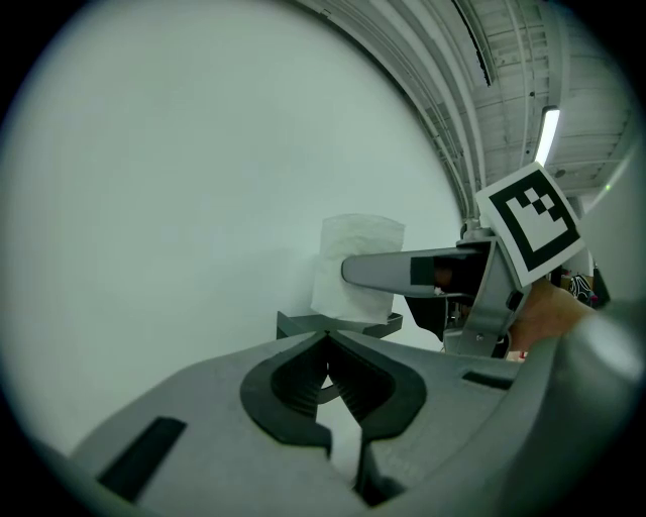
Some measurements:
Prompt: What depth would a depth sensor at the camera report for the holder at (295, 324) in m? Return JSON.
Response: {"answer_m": 0.16}

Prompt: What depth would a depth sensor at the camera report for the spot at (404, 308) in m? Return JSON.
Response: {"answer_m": 0.42}

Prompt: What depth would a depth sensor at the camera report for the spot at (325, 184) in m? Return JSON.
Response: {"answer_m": 0.26}

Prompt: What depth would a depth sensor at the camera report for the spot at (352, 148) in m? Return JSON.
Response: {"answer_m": 0.32}

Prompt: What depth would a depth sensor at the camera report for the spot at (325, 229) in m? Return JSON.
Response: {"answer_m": 0.15}

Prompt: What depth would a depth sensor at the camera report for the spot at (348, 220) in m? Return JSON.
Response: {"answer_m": 0.14}

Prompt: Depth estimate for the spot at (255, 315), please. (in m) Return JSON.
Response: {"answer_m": 0.18}

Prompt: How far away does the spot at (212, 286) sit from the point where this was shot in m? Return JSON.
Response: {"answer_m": 0.15}

